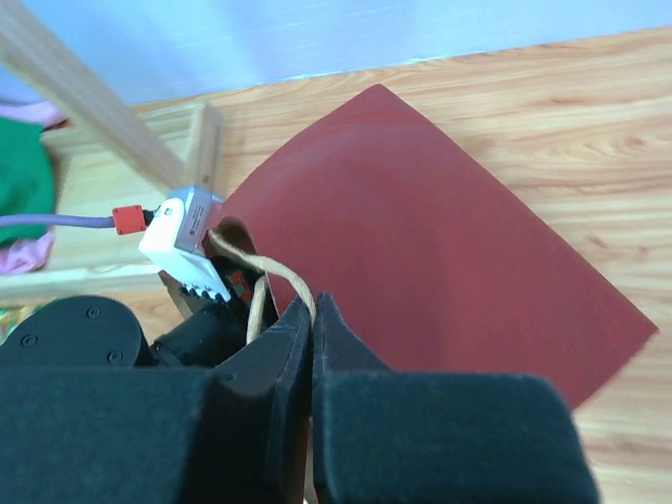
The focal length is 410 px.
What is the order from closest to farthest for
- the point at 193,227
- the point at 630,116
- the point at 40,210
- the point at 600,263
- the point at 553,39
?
1. the point at 193,227
2. the point at 600,263
3. the point at 630,116
4. the point at 553,39
5. the point at 40,210

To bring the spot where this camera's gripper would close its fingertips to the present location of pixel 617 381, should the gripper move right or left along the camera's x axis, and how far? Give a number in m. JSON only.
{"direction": "right", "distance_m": 0.255}

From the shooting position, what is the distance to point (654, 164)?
410 mm

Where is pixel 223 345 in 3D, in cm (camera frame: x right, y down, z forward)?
(-7.2, 6.3, 26.8)

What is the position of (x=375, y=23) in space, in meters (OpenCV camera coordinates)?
(0.051, -0.270, 0.485)

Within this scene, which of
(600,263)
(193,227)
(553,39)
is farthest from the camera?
(553,39)

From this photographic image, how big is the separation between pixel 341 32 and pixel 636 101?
1.122 feet

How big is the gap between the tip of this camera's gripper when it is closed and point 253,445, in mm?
98

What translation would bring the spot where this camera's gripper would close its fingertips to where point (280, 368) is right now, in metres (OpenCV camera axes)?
(-0.004, 0.004, -0.069)

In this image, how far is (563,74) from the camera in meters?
0.473

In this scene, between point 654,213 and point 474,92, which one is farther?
point 474,92

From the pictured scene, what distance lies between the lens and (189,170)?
0.491 metres

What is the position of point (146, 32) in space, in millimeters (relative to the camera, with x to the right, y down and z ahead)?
(-237, -276, 513)

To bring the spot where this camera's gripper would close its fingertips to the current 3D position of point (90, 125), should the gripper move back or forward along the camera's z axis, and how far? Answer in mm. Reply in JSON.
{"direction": "forward", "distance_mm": 212}

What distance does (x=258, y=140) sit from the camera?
1.805 feet

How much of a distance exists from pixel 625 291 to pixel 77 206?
0.680m

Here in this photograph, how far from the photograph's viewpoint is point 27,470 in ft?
0.094

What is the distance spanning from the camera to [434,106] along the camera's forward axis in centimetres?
50.1

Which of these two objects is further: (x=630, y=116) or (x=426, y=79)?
(x=426, y=79)

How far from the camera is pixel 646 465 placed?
32.7 cm

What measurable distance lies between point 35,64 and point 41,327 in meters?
0.236

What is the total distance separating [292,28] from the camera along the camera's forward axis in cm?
49.9

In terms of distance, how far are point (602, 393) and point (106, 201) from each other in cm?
62.6

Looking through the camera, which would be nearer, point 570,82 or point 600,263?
point 600,263

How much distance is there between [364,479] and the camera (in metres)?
0.028

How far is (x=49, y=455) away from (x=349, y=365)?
0.058 m

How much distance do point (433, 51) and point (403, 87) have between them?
0.191 feet
